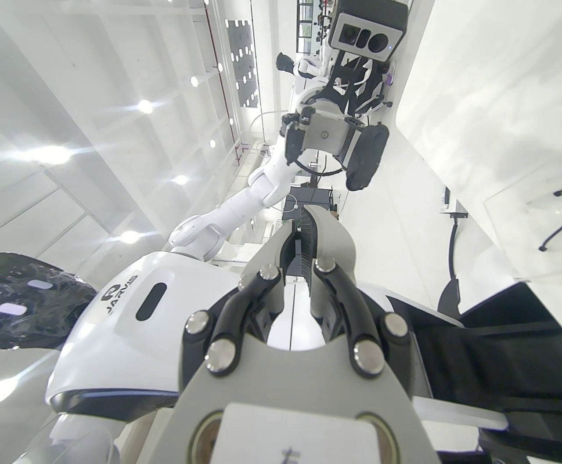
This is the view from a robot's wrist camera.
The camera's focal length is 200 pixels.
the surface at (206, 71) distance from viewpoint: 18.4 ft
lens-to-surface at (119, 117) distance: 12.8 ft
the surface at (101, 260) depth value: 13.1 ft
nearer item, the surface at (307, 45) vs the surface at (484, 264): The surface at (484, 264)
